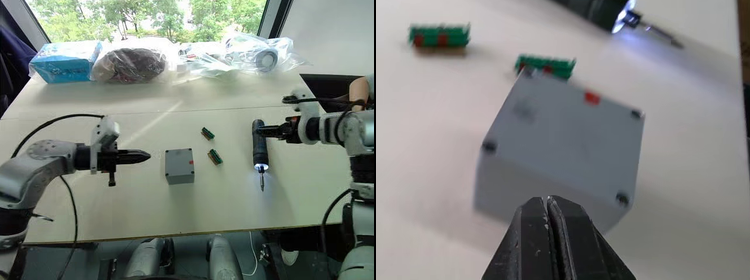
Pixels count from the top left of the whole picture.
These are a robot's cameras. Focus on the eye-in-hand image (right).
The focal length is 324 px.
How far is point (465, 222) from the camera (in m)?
0.195
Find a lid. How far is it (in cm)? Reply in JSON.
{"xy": [577, 122], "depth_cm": 17.6}
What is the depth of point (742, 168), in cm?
26.8
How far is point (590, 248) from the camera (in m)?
0.067
